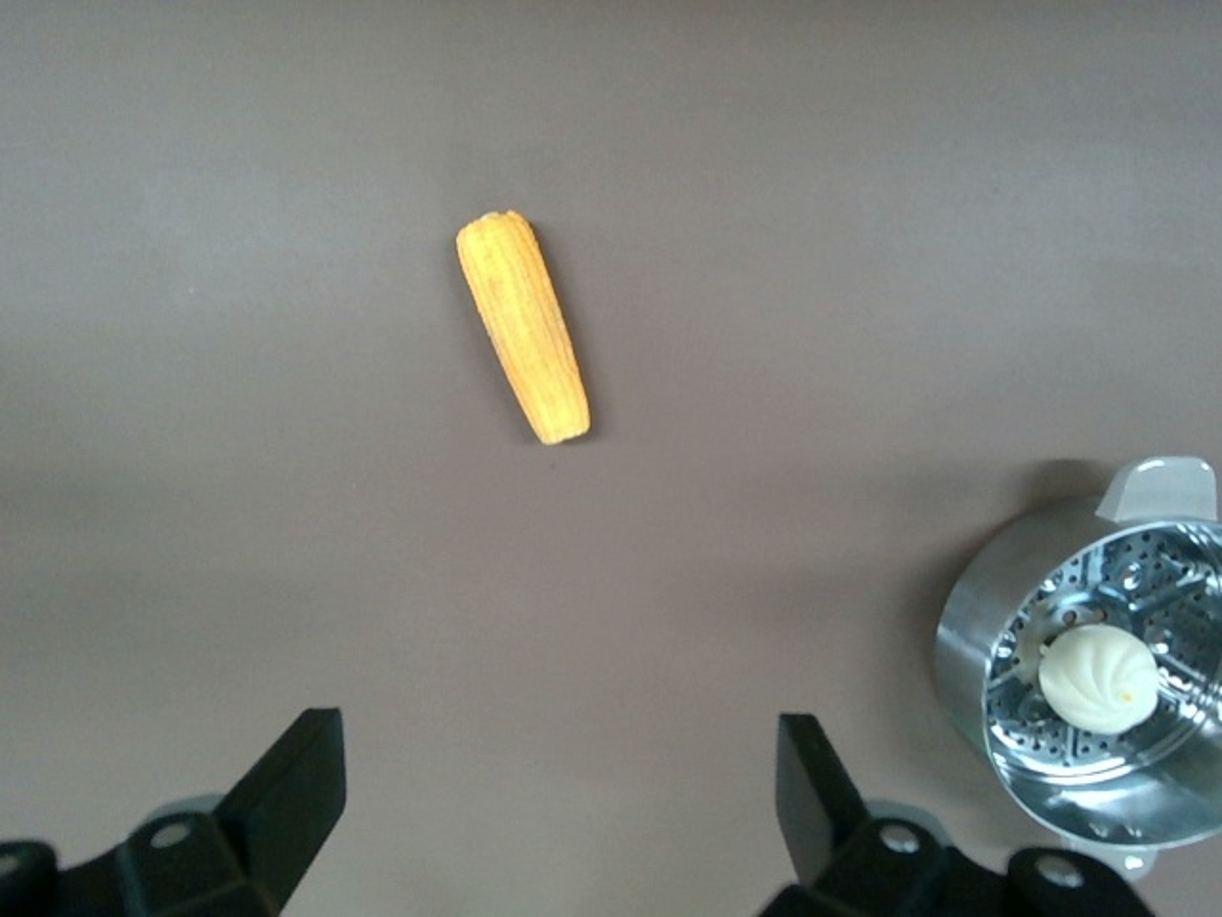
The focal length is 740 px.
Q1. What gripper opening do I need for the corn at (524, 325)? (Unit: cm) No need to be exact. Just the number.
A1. 5

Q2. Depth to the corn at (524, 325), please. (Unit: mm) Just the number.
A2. 473

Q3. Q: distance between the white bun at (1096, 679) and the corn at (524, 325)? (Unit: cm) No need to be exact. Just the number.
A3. 48

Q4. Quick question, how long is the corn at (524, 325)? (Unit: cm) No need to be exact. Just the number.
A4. 15

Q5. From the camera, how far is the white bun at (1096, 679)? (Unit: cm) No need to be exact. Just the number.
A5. 53

